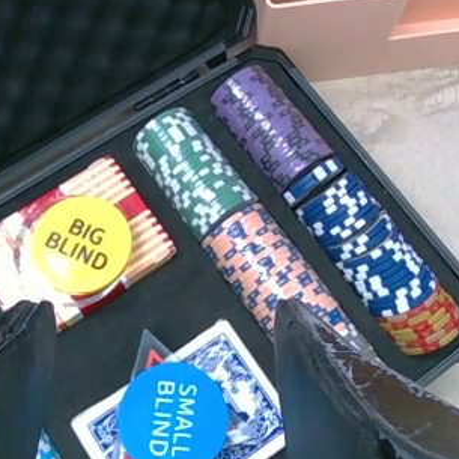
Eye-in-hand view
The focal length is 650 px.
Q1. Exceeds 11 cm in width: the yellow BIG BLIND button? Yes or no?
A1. No

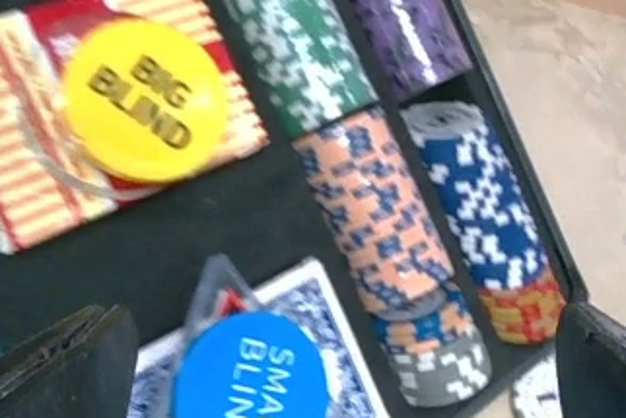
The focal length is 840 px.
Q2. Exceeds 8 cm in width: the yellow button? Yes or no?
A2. No

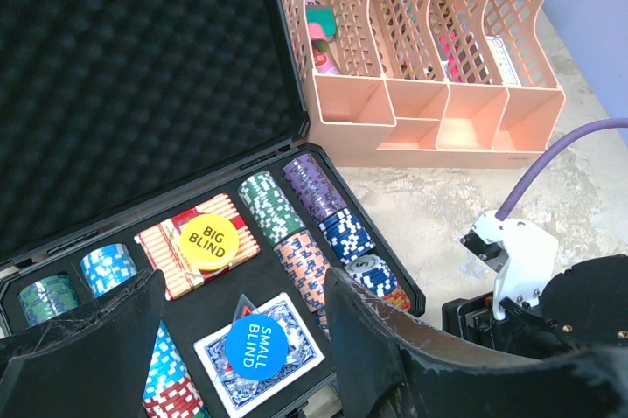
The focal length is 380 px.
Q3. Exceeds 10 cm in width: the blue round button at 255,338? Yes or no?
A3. No

